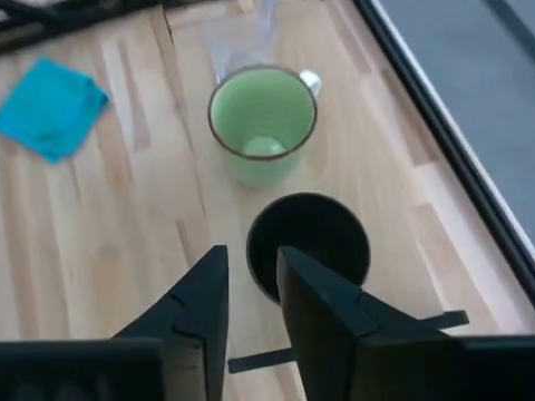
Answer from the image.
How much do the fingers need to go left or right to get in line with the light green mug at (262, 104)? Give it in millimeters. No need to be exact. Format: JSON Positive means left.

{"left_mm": -21}

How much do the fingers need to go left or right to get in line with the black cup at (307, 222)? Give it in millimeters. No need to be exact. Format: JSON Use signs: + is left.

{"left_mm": -45}

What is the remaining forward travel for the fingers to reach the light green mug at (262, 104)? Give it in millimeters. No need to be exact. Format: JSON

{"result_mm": 246}

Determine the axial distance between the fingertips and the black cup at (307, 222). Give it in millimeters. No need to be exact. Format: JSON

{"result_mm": 139}

